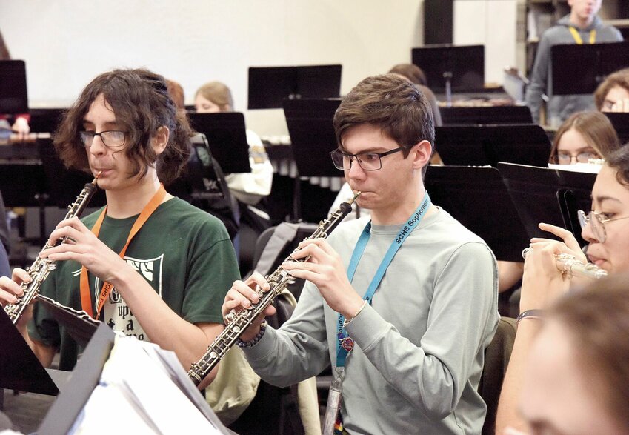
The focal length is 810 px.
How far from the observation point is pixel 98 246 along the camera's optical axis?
1873 mm

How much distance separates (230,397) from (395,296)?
0.53m

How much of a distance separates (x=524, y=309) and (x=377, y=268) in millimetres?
372

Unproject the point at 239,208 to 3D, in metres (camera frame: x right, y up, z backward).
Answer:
(-0.44, 0.05, -4.80)

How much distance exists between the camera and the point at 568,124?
3.12 metres

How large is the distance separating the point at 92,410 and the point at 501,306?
2442mm

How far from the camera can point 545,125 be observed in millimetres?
6660

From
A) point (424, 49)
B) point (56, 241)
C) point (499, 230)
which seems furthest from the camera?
point (424, 49)

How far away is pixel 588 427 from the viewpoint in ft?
2.24

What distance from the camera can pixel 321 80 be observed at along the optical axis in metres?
6.03

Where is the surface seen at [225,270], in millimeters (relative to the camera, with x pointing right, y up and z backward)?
(-226, -136, -2057)

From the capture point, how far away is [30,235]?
22.6 ft

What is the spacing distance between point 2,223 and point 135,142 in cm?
130

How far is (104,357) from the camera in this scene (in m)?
1.12

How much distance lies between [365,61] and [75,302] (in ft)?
22.4

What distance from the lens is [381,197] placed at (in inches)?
75.2

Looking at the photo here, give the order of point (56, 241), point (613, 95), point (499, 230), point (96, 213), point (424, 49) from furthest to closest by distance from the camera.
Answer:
point (424, 49) > point (613, 95) > point (499, 230) > point (96, 213) > point (56, 241)

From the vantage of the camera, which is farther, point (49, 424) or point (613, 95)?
point (613, 95)

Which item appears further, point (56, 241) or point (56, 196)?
point (56, 196)

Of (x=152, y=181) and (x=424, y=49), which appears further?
(x=424, y=49)

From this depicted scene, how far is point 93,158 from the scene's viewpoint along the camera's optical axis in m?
2.09

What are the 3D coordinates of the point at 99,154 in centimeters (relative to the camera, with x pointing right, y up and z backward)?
(-56, 16, -209)

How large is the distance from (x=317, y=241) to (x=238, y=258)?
8.60 feet
